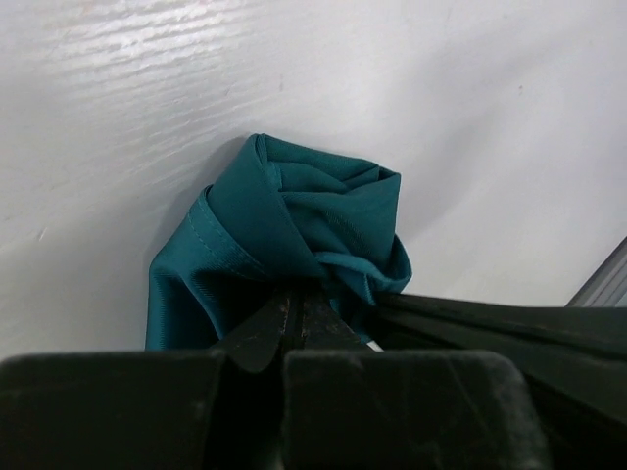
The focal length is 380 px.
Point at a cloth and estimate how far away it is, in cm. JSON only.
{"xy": [292, 211], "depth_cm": 12.6}
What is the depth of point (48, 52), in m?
0.094
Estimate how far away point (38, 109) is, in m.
0.095
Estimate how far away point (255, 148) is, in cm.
12.3
